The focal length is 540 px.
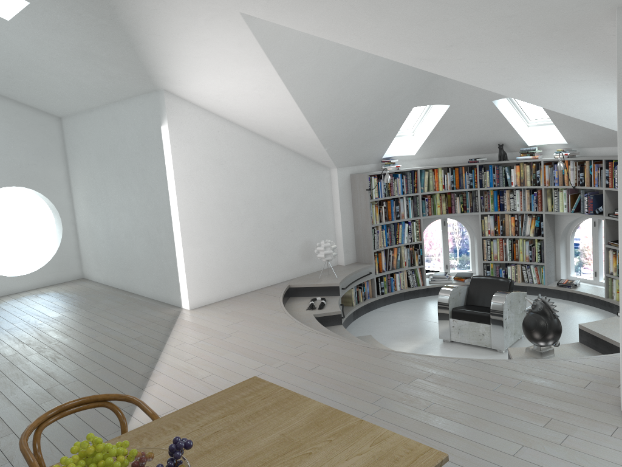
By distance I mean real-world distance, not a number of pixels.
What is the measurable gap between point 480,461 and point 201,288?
14.1 feet

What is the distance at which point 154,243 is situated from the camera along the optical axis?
22.6 feet

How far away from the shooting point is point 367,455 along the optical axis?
1.76 m

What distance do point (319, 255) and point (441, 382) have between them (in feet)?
11.7

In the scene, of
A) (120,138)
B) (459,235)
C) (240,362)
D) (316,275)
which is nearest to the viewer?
(240,362)

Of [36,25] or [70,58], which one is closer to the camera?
[36,25]

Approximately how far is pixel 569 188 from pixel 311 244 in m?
3.75

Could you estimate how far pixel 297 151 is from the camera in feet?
24.7

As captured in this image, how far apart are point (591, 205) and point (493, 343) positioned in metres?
2.58

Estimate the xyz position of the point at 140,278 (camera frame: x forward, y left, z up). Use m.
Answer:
(7.34, 2.32, -0.83)

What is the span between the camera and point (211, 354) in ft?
16.3

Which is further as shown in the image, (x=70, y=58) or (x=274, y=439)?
(x=70, y=58)

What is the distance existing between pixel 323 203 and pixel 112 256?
320 cm

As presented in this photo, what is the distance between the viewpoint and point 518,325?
6.41 meters

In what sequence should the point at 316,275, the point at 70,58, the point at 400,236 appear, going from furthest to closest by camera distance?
1. the point at 400,236
2. the point at 316,275
3. the point at 70,58

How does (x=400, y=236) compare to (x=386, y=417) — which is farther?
(x=400, y=236)

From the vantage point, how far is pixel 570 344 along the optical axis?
4.93 meters

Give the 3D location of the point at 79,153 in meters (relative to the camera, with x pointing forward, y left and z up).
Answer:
(8.25, 3.55, 0.98)

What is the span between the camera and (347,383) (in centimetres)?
413

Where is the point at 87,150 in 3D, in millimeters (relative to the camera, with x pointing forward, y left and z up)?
(8002, 3318, 992)

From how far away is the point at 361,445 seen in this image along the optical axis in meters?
1.82

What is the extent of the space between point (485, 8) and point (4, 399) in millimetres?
4642

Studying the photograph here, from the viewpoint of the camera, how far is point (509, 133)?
7921mm
